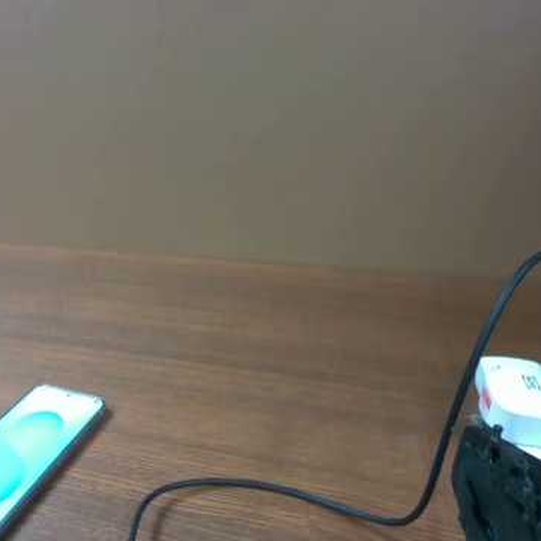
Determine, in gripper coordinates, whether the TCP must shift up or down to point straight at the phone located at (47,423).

down

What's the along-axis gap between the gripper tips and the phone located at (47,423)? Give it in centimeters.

approximately 20.9 cm

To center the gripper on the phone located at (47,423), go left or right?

left

